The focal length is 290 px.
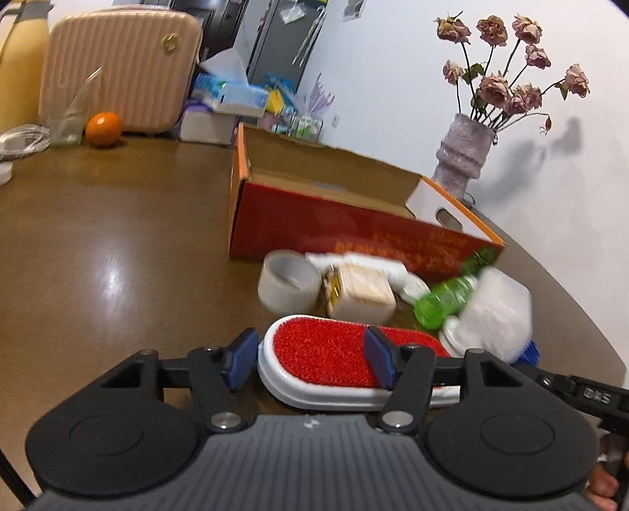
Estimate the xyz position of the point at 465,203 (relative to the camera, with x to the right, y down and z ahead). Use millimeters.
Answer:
(471, -181, 811)

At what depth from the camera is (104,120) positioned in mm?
326

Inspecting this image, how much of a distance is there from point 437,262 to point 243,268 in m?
0.203

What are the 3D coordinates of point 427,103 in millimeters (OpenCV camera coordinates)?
(507, -703, 1094)

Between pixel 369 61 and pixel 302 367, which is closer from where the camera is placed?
pixel 302 367

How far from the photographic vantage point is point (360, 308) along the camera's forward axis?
0.204m

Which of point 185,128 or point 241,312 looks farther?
point 185,128

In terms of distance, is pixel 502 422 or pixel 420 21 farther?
pixel 420 21

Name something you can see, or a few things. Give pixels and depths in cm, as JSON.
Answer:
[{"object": "beige suitcase", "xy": [118, 69], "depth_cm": 32.8}, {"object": "worktop", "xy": [118, 236], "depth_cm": 21.2}, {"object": "orange", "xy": [103, 129], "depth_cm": 32.8}]

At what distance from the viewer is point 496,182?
77.5 centimetres

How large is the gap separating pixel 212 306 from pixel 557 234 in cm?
82.5

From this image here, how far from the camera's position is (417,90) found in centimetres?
114.5

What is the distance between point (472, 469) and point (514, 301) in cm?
23.0

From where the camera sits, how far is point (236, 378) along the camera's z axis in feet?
0.327

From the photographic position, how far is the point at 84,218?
0.697ft

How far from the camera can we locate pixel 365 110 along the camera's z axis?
154.3 centimetres

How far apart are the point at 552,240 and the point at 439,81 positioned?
846mm

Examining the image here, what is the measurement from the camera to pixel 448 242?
0.286 m
